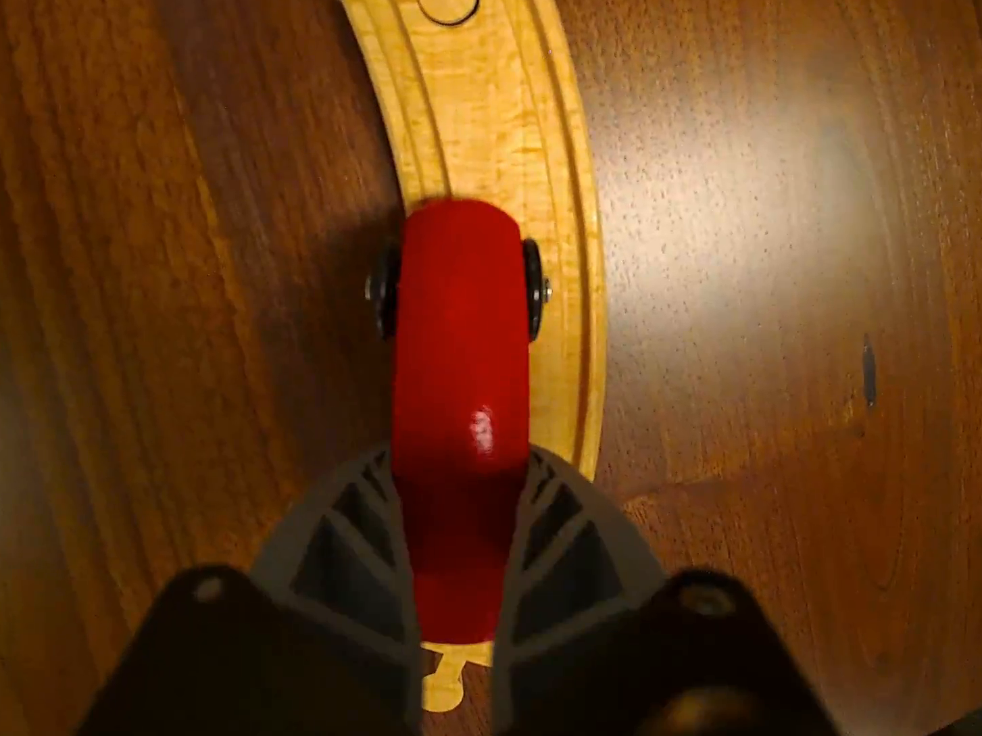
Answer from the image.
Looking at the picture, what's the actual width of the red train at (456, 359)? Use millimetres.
Looks like 23 mm.
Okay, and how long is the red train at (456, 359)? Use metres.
Roughly 0.079 m.
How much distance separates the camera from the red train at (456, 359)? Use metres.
That's 0.108 m.
